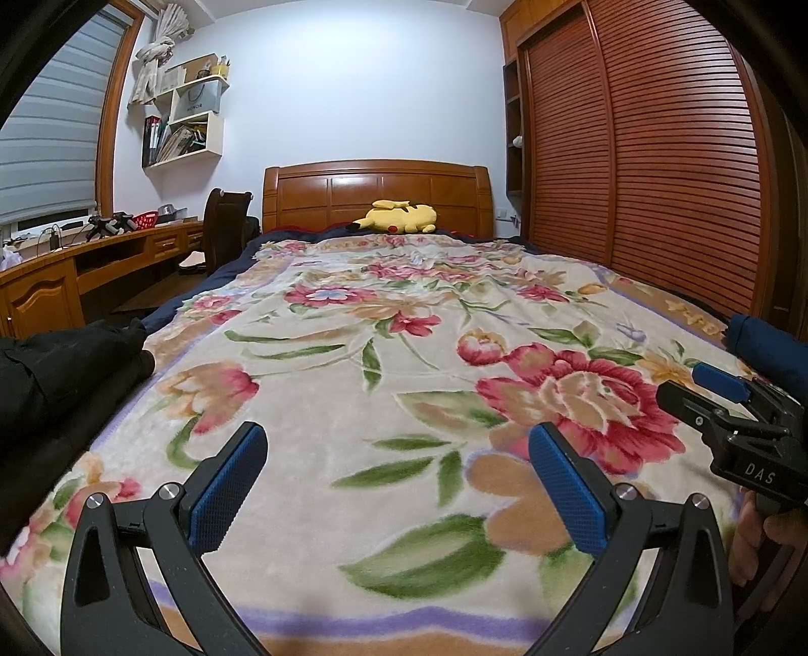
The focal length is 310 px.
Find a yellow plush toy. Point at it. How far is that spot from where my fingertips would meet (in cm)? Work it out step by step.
Where the fingertips would meet: pixel (394, 421), depth: about 13.1 cm
Yellow plush toy: pixel (397, 217), depth: about 154.9 cm
Forward = object depth - fingertip depth = 154.9 - 13.1 = 141.8 cm
Right of the fingertips: about 1.0 cm
Down from the fingertips: about -67.3 cm
Distance = sqrt(forward^2 + right^2 + down^2) = sqrt(141.8^2 + 1.0^2 + (-67.3)^2) = 157.0 cm
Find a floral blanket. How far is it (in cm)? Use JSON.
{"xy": [379, 328], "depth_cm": 49.2}
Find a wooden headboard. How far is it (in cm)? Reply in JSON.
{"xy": [376, 195], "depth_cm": 168.4}
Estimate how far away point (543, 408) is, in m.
0.286
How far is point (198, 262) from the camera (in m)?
1.273
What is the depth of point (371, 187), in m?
1.674
